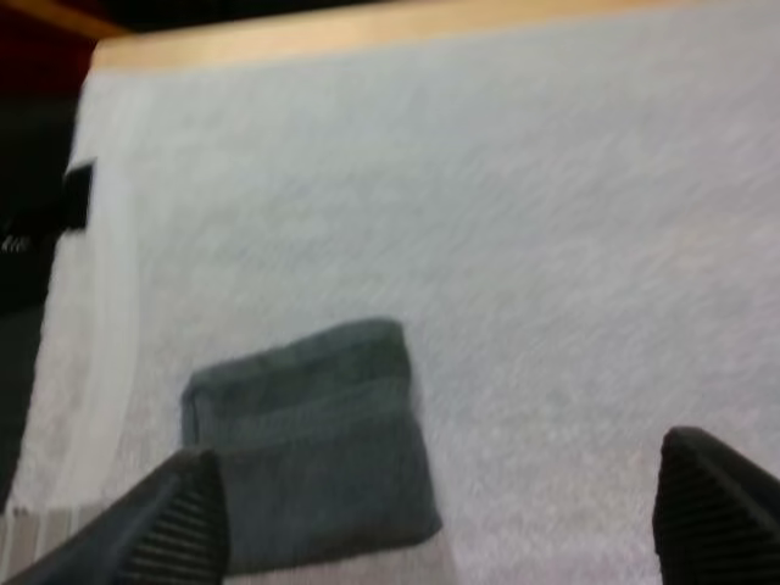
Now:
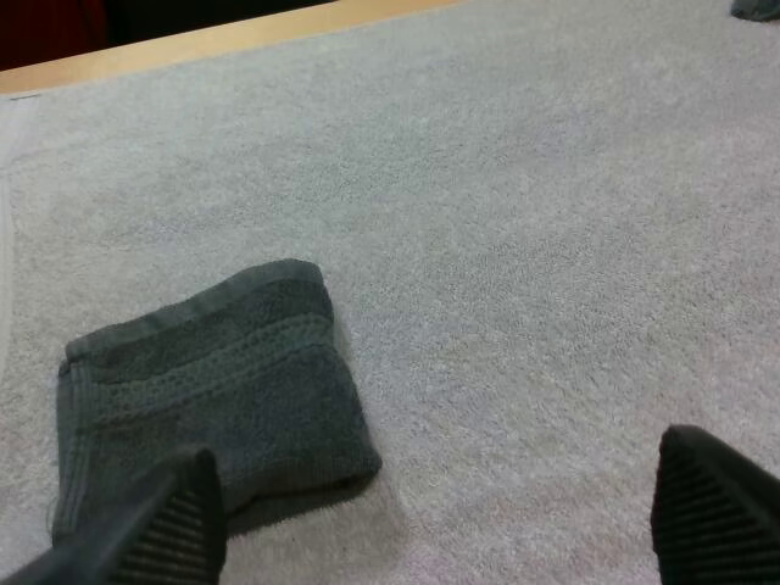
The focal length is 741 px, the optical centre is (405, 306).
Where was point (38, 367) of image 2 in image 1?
[162, 384]
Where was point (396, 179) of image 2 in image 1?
[476, 230]
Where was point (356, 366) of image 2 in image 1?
[426, 422]
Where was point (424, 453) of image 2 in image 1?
[476, 514]
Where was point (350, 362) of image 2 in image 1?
[421, 418]
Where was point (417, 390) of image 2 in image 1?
[475, 453]
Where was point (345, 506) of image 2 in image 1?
[409, 552]
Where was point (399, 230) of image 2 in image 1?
[474, 288]
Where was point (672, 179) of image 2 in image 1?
[727, 269]
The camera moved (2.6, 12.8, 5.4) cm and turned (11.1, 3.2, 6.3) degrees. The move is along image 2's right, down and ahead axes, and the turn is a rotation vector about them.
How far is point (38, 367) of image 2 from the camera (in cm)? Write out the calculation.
Same point in image 1: (162, 384)
Lens distortion: small
Without the rotation = (162, 384) rotated by (-11.1, -3.2, -6.3) degrees = (122, 568)
Shift in y = 568 - 367 = 201 px
Pixels from centre = 568 - 306 = 262 px
Depth = (focal length × move down - pixels from centre × move ahead) / shift = (741 × 12.8 - 262 × 5.4) / 201 = (9484.8 - 1414.8) / 201 = 8070 / 201 = 40.1 cm
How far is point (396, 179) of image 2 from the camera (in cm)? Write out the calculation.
Same point in image 1: (476, 230)
Lens distortion: small
Without the rotation = (476, 230) rotated by (-11.1, -3.2, -6.3) degrees = (433, 369)
Shift in y = 369 - 179 = 190 px
Pixels from centre = 369 - 306 = 63 px
Depth = (focal length × move down - pixels from centre × move ahead) / shift = (741 × 12.8 - 63 × 5.4) / 190 = (9484.8 - 340.2) / 190 = 9144.6 / 190 = 48.1 cm
